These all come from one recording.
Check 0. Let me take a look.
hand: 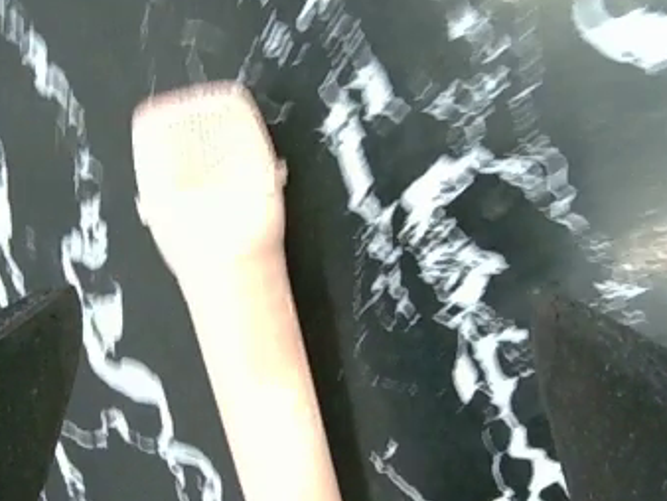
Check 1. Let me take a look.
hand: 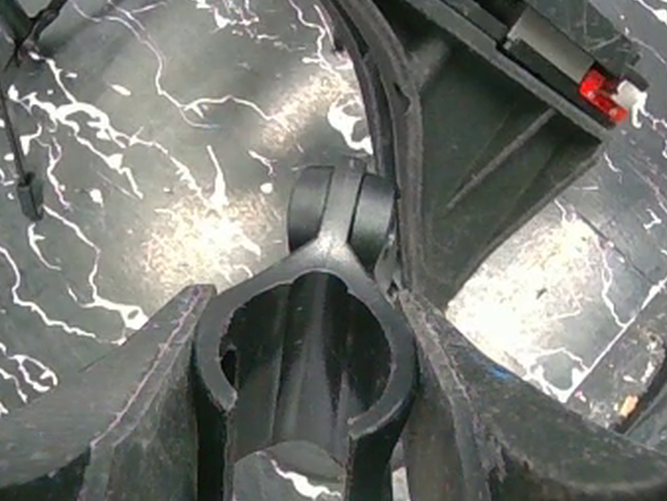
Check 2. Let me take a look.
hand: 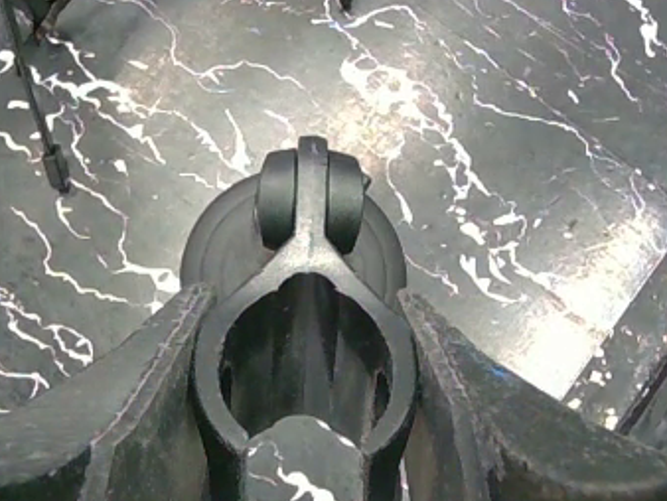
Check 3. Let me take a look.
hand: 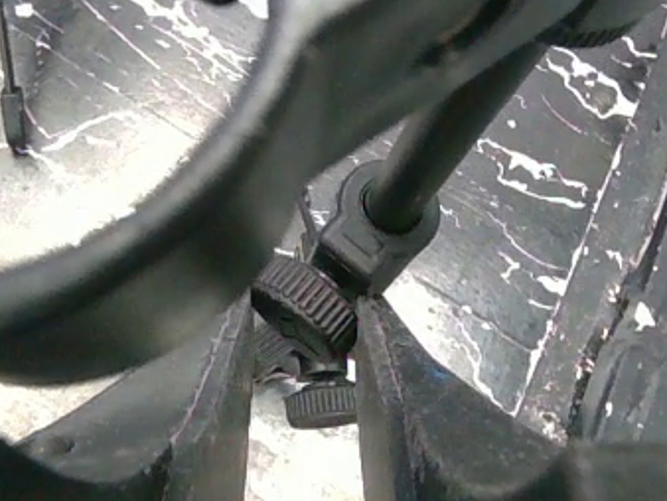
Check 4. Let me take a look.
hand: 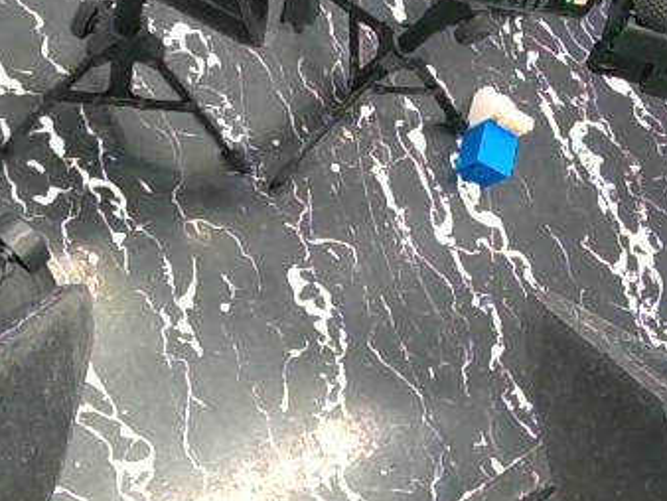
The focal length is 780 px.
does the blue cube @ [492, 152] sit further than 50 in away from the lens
No.
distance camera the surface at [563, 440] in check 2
3.0 in.
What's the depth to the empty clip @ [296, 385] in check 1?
5.5 in.
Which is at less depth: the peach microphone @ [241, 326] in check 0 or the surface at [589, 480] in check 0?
The surface at [589, 480] in check 0.
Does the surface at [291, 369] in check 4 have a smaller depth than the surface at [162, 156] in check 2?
No.
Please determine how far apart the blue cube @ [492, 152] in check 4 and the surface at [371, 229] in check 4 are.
4.5 in.
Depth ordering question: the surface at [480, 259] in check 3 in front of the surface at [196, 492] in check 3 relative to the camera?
No.
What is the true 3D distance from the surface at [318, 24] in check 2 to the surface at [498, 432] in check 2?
15.2 in.
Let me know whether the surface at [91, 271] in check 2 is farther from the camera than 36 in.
No.
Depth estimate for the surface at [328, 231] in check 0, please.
10.8 in.
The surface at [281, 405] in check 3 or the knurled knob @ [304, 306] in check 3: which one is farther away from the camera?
The surface at [281, 405] in check 3.
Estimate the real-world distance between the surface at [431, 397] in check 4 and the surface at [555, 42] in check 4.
13.9 in.
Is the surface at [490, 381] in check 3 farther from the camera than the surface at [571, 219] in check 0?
Yes.
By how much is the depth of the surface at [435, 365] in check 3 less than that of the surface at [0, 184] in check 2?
12.0 in.
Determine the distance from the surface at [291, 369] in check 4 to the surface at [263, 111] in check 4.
7.3 in.
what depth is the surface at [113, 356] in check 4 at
18.7 in.
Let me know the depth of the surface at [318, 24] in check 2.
17.2 in.
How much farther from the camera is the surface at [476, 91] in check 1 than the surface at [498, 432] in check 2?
5.1 in.
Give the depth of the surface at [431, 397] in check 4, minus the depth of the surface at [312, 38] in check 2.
5.4 in.
